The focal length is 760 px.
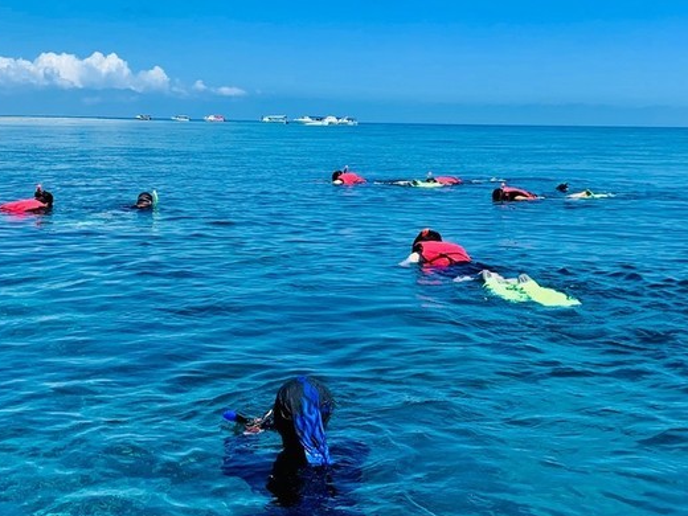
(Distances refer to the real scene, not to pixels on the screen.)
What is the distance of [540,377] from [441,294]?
678 centimetres

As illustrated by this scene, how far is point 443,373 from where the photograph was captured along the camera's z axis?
1365cm

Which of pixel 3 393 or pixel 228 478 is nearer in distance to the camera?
pixel 228 478

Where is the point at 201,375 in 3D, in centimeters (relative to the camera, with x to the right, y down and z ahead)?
(-248, 207, 1382)

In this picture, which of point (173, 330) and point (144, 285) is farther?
point (144, 285)

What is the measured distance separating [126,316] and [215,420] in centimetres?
679

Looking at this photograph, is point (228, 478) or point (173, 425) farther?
point (173, 425)

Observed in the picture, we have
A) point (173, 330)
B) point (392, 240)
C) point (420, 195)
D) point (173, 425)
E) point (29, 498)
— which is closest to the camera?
point (29, 498)

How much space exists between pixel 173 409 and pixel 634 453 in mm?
6937

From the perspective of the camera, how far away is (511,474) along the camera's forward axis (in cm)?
972

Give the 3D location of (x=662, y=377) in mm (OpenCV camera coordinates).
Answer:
(5602, 2109, 12854)

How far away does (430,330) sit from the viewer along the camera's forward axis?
54.4ft

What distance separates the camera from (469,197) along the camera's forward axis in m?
46.8

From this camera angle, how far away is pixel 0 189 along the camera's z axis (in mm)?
47432

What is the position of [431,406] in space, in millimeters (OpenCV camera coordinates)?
(1438, 2384, 12110)

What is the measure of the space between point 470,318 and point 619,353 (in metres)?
3.97

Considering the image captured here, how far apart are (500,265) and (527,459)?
1388cm

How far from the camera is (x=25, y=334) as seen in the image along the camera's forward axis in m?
16.3

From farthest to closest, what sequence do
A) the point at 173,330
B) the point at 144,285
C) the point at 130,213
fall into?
the point at 130,213 > the point at 144,285 > the point at 173,330

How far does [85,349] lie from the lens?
15.2 m

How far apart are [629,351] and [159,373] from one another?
8.85 m

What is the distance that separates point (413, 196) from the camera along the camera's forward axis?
155 feet

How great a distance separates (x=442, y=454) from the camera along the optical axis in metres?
10.4
